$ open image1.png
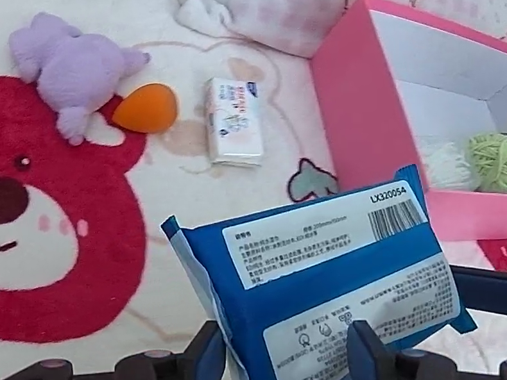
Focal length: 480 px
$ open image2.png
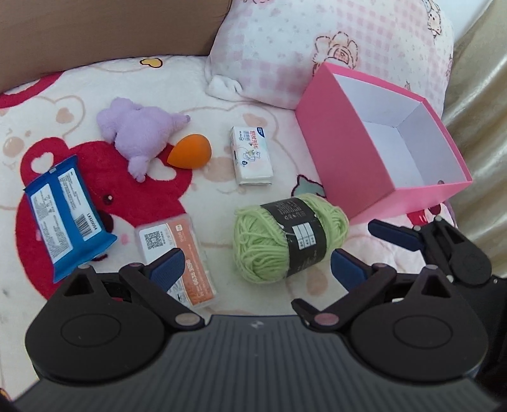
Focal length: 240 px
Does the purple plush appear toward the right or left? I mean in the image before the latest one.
left

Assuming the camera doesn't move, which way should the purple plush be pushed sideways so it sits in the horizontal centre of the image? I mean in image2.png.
right

